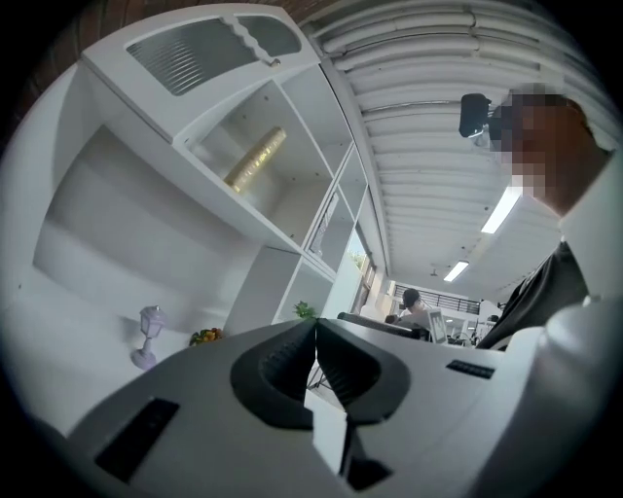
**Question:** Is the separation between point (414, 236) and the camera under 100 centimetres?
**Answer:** no

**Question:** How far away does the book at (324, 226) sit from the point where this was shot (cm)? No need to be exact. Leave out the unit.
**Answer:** 52

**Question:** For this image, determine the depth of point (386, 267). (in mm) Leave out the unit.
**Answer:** 4141

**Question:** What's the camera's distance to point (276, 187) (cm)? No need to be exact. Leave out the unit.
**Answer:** 61

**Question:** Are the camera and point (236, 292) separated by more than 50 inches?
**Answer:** no

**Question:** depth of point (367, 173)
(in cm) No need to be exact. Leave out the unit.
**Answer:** 167

